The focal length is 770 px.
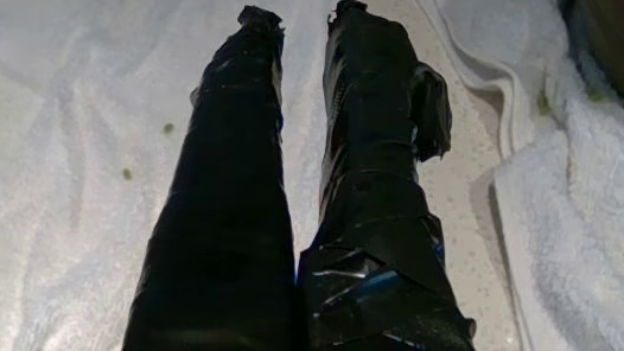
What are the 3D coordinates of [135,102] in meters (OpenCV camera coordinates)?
(-0.101, -0.041, 0.431)

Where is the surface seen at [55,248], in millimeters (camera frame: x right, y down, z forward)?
(-124, 36, 366)

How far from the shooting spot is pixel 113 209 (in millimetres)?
384

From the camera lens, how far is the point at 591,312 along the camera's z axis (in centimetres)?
37.2

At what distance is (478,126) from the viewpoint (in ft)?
1.508

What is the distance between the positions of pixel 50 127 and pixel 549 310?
26.4 centimetres

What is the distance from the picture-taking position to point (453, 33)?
1.679 ft

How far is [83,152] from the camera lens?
403mm

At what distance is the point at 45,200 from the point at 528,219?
0.238 m

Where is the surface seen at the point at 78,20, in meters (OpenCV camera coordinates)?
(-0.147, -0.097, 0.469)

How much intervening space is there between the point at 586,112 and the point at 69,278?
281 mm

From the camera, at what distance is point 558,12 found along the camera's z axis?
1.663 ft

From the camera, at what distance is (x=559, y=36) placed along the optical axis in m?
0.489

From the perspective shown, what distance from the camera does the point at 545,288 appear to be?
382mm

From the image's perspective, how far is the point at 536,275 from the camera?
1.268 ft
